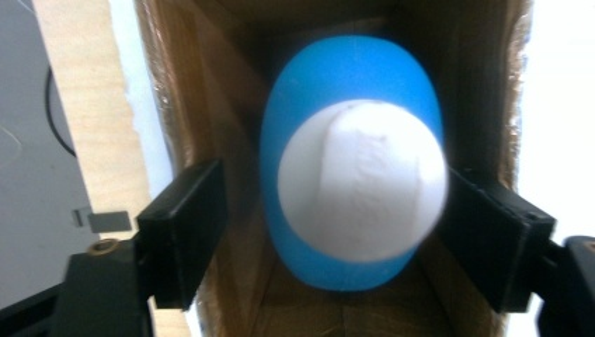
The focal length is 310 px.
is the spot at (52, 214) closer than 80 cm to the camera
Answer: no
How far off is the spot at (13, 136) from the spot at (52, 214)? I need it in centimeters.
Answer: 29.6 cm
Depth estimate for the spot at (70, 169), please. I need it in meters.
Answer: 1.052 m
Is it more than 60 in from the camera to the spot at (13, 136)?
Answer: no
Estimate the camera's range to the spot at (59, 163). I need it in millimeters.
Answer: 1053 mm
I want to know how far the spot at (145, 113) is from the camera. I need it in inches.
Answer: 10.7 in
